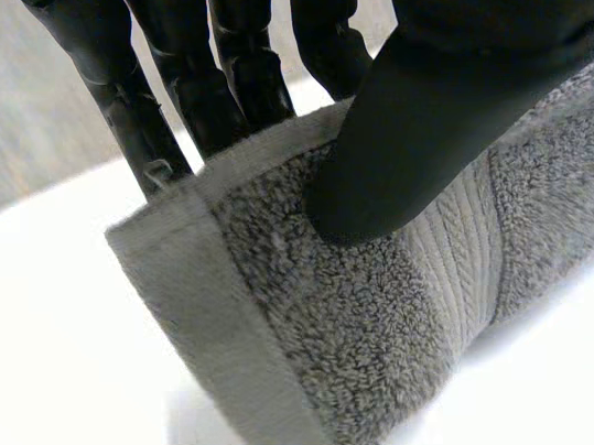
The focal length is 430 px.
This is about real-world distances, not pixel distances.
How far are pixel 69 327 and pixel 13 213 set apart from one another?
30.0 centimetres

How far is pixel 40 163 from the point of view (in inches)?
23.64

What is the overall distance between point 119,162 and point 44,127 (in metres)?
0.103

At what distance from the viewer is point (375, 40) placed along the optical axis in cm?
69.6

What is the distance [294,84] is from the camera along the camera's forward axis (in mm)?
675

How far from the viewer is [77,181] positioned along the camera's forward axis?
60.9 centimetres

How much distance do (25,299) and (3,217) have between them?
0.224 meters

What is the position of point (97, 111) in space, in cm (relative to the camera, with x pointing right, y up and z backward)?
(-27.5, 15.3, -59.7)

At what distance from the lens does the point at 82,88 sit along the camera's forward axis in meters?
0.579

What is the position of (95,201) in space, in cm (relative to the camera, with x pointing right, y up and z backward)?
(-25.5, 2.7, -54.9)

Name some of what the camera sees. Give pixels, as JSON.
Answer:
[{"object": "towel", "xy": [358, 325]}]

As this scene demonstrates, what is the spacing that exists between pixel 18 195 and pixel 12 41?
0.204 meters

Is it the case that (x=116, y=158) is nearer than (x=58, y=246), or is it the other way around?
(x=58, y=246)

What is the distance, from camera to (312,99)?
626 mm

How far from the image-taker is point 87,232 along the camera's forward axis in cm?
49.0

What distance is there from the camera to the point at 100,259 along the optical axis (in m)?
0.440
